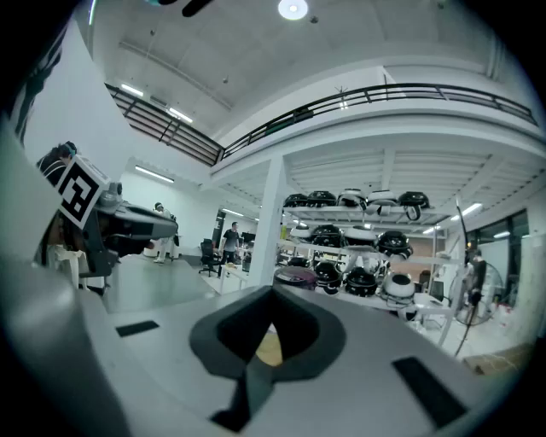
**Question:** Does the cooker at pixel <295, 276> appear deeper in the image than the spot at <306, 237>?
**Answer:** No.

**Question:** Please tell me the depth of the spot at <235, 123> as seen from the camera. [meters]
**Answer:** 3.789 m.

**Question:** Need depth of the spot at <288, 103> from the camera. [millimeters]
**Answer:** 2685 mm.

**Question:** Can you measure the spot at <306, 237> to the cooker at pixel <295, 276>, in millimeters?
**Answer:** 733 mm.

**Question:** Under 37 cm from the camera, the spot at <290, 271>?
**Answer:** No.

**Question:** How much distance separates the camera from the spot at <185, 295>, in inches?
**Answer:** 65.3 in.

